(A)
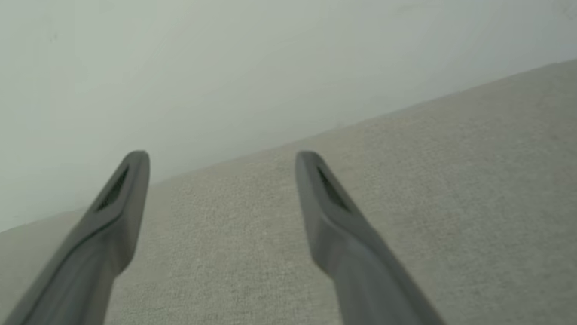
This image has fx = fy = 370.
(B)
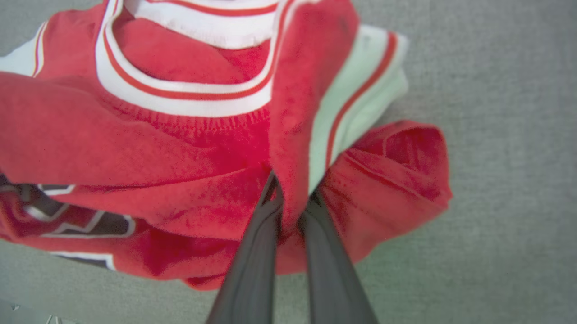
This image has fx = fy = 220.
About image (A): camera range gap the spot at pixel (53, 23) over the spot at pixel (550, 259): 29.6 cm
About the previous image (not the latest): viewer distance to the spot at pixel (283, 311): 27.0 cm
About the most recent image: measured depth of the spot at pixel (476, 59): 10.3 cm
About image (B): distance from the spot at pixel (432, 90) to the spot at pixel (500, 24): 4.8 cm
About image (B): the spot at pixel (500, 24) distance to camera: 10.2 cm
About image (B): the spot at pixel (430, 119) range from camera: 10.6 cm
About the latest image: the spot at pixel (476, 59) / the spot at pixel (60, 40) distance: 26.6 cm
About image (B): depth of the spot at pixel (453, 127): 10.4 cm
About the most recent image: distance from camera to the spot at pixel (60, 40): 15.0 cm
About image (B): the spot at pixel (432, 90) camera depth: 10.7 cm
